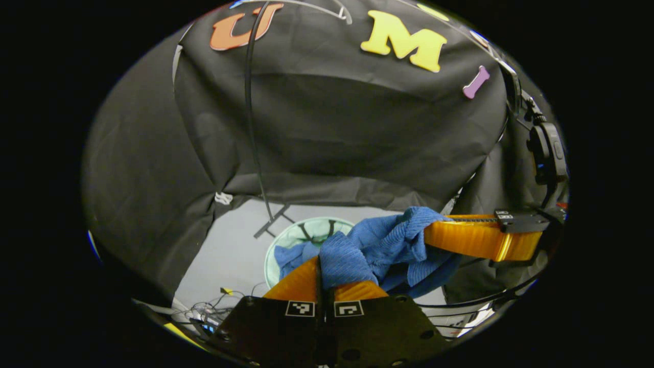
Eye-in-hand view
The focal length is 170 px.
Estimate depth: the surface at (x=230, y=200).
[A] 22.5 cm
[B] 11.3 cm
[C] 44.8 cm
[D] 89.5 cm
Answer:
[D] 89.5 cm
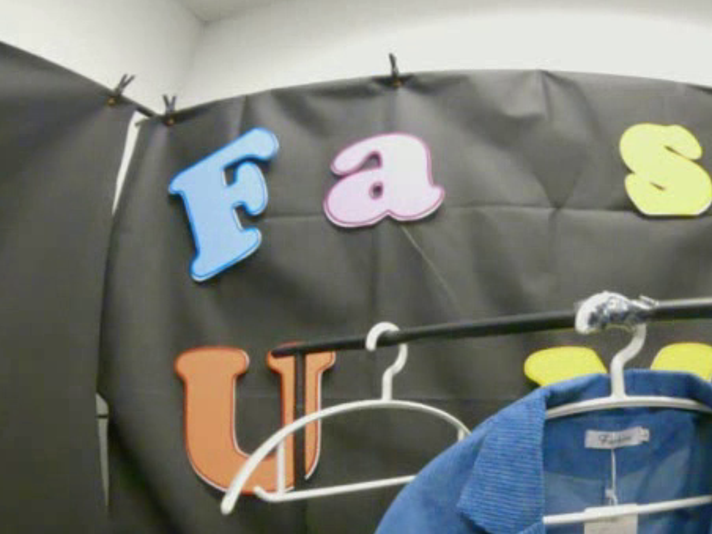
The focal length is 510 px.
Estimate depth: the surface at (x=325, y=200).
[A] 133.0 cm
[B] 93.2 cm
[C] 189.8 cm
[D] 270.8 cm
Answer:
[B] 93.2 cm
